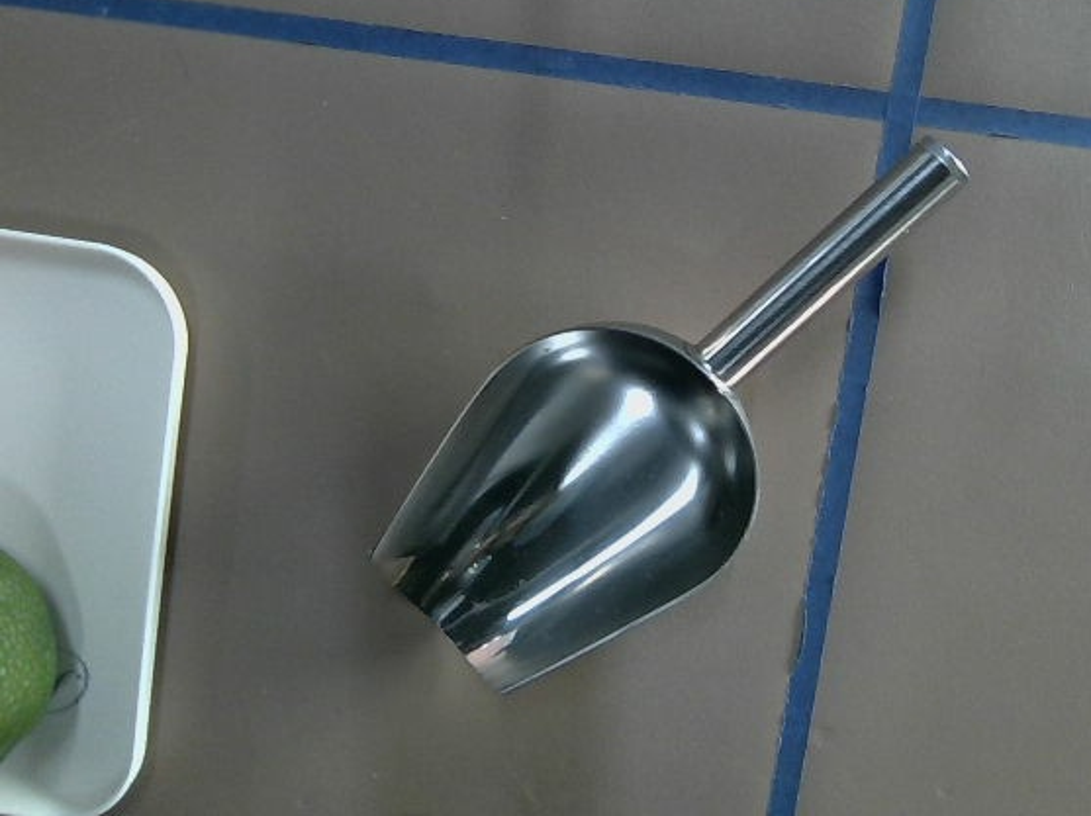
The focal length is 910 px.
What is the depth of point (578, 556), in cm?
31.0
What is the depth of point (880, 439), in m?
0.327
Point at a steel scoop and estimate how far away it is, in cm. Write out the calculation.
Pixel: (590, 488)
Endpoints: (445, 631), (935, 141)
Size in the image = sqrt((935 - 445)^2 + (631 - 141)^2) = 693 px
Real size ≈ 23.3 cm
Depth = focal length * real size / size in the image = 910 * 23.3 / 693 = 30.6 cm
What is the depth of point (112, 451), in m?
0.340
